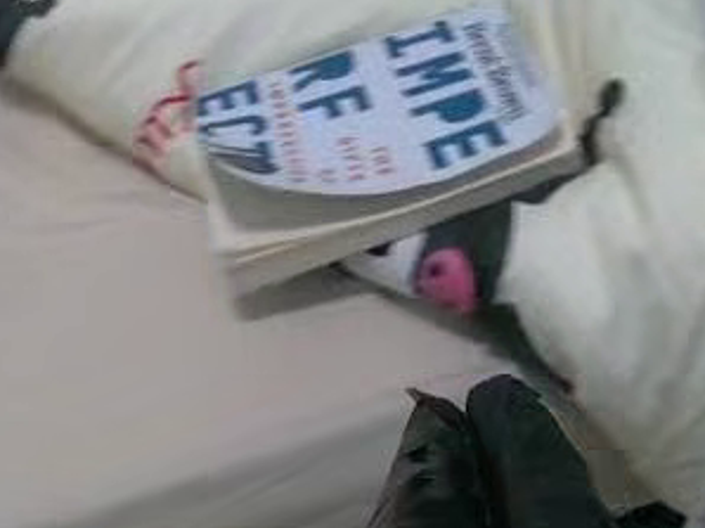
Q: Which one is deeper in the image, the point at x=483, y=425 or the point at x=183, y=81?
(A) the point at x=483, y=425
(B) the point at x=183, y=81
A: B
Q: Which one is deeper in the image, the point at x=526, y=436 or the point at x=455, y=342?
(A) the point at x=526, y=436
(B) the point at x=455, y=342
A: B
Q: Which one is deeper in the image, the point at x=360, y=458 or the point at x=230, y=58?
(A) the point at x=360, y=458
(B) the point at x=230, y=58
A: B
Q: Estimate depth: the point at x=365, y=408.
(A) 50.7 centimetres
(B) 77.2 centimetres
(C) 117.5 centimetres
(D) 33.3 centimetres
A: A
Q: distance from the point at x=183, y=81 to the point at x=230, y=58?
(A) 4.8 centimetres
(B) 3.2 centimetres
A: B
Q: How far from the point at x=526, y=436 is the point at x=455, y=342?
(A) 21.8 centimetres
(B) 10.7 centimetres
(C) 44.3 centimetres
A: C
